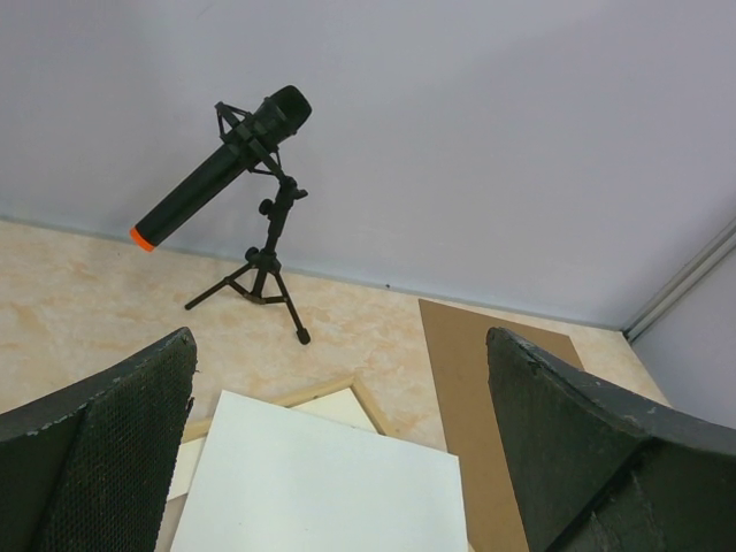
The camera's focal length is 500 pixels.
Query: Depth reading at the surface at x=497, y=484?
Result: About 62.4 cm.
Query: Could you estimate how far the surface at x=370, y=255 is from the camera?
Result: Around 81.1 cm.
Query: Please report the distance between the lens and the surface at x=690, y=74.
Result: Depth: 68.8 cm.
Query: How far is the surface at x=270, y=451 from me, looking through this camera?
Result: About 54.1 cm from the camera.
Query: Estimate depth: the surface at x=699, y=37.
Result: Approximately 65.5 cm.
